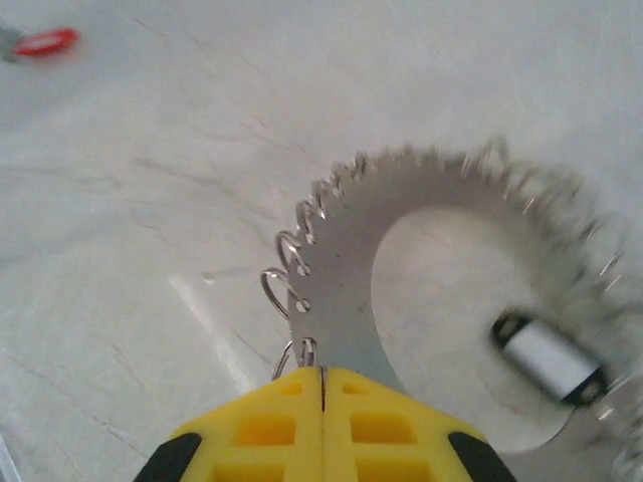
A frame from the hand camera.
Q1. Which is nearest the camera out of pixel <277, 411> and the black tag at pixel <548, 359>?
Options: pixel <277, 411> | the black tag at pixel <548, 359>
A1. pixel <277, 411>

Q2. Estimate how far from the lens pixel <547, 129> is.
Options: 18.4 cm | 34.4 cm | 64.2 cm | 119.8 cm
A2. 18.4 cm

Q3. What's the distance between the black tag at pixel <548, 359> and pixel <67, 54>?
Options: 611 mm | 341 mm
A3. 341 mm

